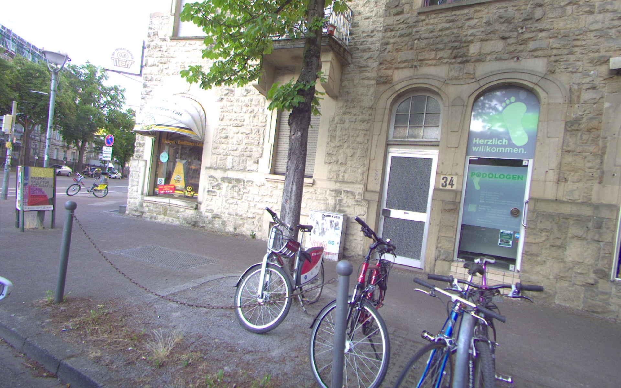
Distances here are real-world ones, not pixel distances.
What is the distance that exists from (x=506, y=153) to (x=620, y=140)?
1546 mm

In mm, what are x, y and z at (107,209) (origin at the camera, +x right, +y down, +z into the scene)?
(-7208, 228, 11249)

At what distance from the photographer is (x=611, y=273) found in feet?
16.4

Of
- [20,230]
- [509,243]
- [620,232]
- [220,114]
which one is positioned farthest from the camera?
[220,114]

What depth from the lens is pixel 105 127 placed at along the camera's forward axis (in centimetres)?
4596

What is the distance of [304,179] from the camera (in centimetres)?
405

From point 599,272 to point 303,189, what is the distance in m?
4.91

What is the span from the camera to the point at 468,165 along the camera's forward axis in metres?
6.25

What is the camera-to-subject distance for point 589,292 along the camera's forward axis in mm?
5109

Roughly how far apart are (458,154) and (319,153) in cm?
291

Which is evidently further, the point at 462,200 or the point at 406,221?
the point at 406,221

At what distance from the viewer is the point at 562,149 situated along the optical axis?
5.39 m

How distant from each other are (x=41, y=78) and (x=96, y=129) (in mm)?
10025

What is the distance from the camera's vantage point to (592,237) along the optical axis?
5.11 m

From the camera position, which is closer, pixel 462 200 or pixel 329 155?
pixel 462 200

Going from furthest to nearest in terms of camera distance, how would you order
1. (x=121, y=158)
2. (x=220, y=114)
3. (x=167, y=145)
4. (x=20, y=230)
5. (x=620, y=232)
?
(x=121, y=158)
(x=167, y=145)
(x=220, y=114)
(x=20, y=230)
(x=620, y=232)

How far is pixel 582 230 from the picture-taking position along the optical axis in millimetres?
5163

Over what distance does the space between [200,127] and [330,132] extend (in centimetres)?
367

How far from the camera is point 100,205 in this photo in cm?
1210

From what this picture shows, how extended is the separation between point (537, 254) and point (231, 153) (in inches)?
278

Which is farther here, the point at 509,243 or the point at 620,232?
the point at 509,243

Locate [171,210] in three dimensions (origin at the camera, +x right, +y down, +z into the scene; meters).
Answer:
(-3.96, 0.21, 8.99)

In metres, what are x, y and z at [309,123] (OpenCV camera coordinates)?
(-0.03, -0.98, 4.09)
